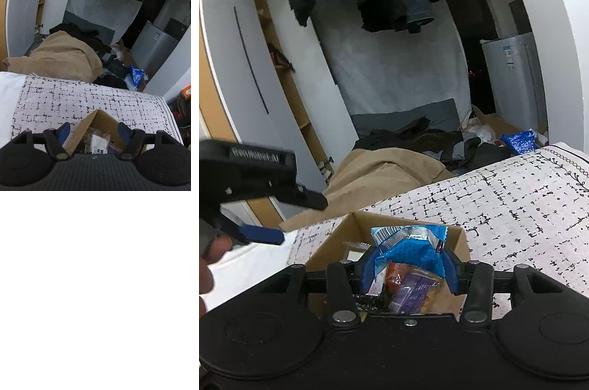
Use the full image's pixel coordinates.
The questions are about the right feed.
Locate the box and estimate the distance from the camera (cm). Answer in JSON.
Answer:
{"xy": [331, 242], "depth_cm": 25.8}

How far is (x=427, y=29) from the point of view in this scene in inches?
55.05

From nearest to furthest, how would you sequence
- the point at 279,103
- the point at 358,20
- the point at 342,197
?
the point at 342,197
the point at 279,103
the point at 358,20

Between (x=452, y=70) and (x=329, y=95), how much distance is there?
1000mm

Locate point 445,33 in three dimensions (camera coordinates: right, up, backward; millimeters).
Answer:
(385, 1308, -1418)

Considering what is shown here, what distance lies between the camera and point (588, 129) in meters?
0.539

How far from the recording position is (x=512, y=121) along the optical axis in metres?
1.242

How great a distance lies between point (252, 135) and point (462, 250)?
1.039m

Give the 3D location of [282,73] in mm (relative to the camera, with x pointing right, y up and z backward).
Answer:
(-878, 924, -1384)

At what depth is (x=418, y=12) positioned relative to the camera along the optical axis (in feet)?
2.704

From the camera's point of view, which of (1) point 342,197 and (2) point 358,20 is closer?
(1) point 342,197

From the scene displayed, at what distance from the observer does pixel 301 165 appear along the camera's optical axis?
129.4cm

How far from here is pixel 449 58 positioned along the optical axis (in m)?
1.533

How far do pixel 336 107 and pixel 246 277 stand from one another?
4.859 ft

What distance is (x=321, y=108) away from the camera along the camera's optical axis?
160.6 centimetres

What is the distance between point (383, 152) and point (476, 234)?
0.626 metres

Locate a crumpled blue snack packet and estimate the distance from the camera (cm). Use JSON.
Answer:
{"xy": [410, 249], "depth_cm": 13.6}

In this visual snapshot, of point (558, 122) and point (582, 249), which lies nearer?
point (582, 249)

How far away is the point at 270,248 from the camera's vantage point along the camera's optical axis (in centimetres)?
47.8
